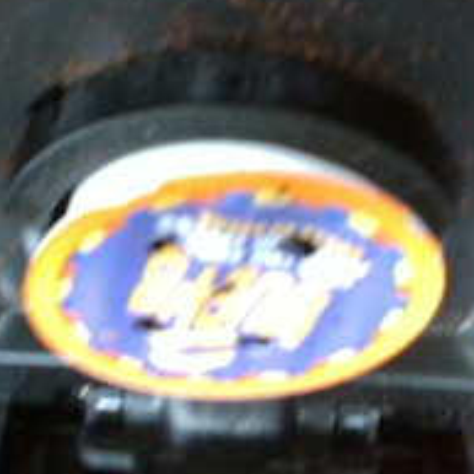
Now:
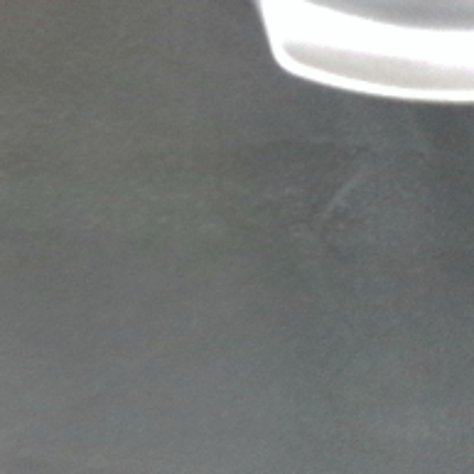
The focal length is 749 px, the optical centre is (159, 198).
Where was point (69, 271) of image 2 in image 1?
out of view
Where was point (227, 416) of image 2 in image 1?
out of view
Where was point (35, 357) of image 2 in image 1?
out of view
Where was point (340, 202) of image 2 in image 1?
out of view
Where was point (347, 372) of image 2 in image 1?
out of view
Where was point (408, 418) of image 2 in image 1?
out of view
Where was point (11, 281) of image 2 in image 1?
out of view
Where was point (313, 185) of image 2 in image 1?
out of view
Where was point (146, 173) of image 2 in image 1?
out of view
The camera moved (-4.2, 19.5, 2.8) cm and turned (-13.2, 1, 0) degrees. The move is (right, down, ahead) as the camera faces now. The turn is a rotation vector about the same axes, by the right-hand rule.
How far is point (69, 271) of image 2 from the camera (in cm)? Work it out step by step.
In image 1: out of view, so can't triangulate
Depth by eye ~ 32.4 cm
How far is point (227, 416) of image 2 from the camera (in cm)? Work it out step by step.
In image 1: out of view, so can't triangulate
Depth by eye ~ 28.8 cm
